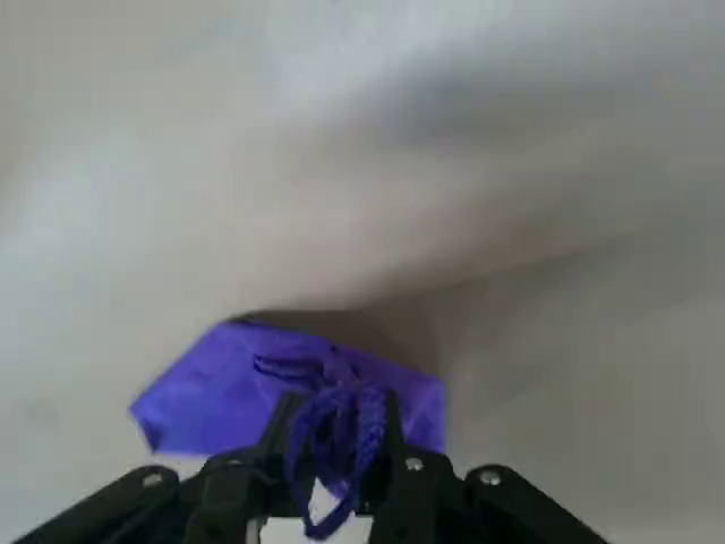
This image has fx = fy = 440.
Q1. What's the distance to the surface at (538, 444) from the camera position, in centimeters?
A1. Around 23.9 cm.

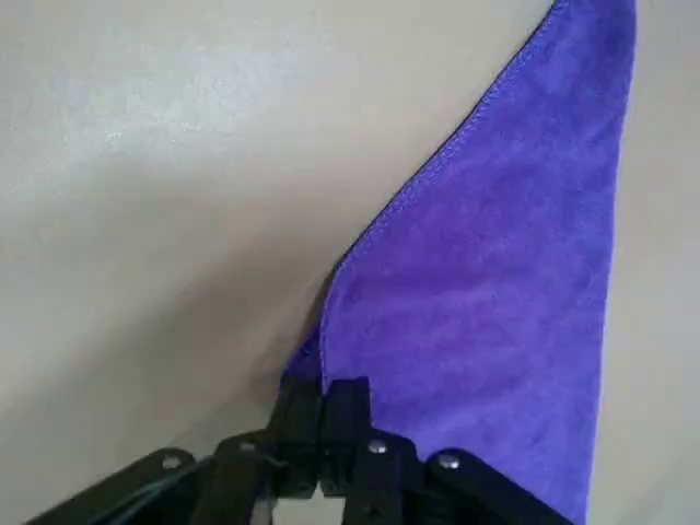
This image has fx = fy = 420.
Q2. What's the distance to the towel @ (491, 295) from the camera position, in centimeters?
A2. Around 21.6 cm.

